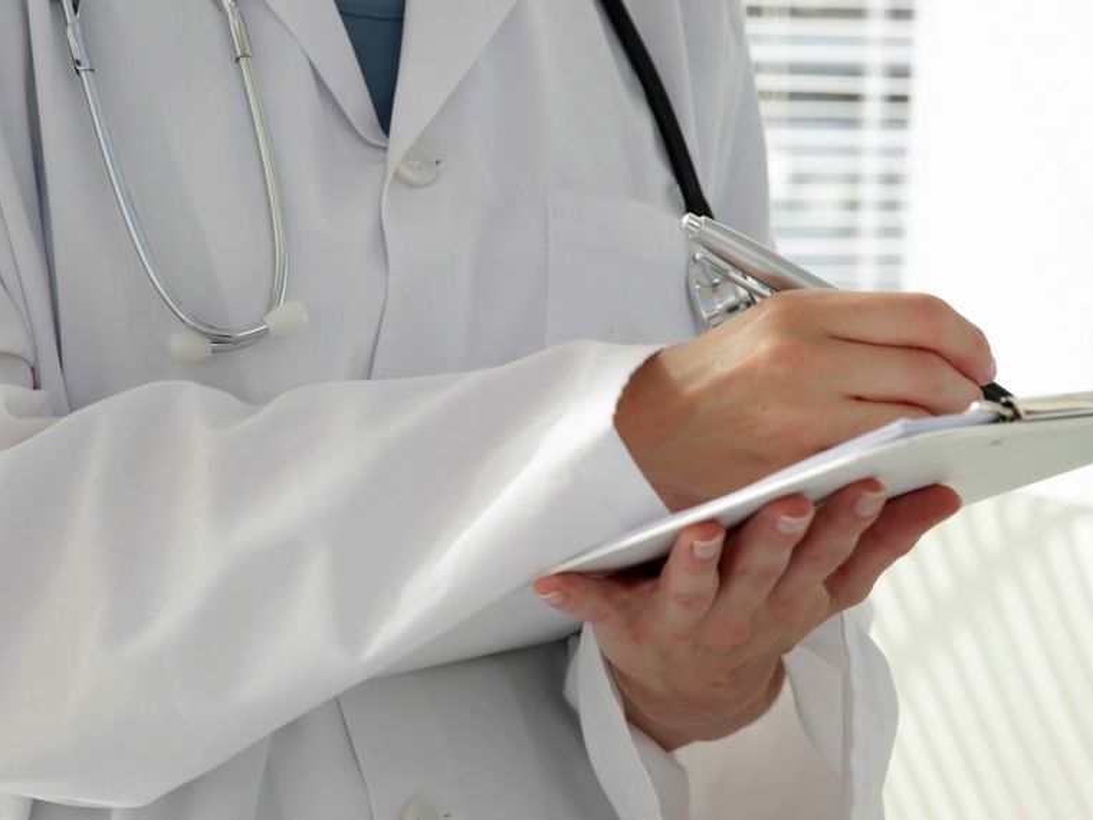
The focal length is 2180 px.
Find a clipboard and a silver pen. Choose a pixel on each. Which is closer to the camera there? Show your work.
Clipboard: pixel (888, 459), depth ≈ 64.7 cm
Silver pen: pixel (770, 268), depth ≈ 84.3 cm
Comparison: 64.7 < 84.3
Closer: clipboard
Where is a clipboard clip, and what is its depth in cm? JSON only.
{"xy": [1087, 403], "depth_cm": 69.3}
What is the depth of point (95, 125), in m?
0.86
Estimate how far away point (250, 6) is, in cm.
91.3
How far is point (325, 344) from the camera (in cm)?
88.9
